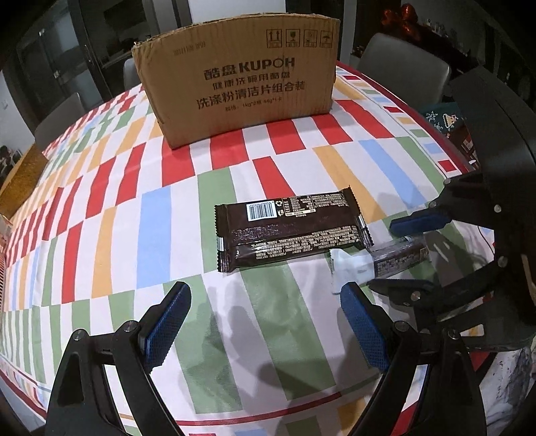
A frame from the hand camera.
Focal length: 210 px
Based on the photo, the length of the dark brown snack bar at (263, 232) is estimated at 12.3 cm.
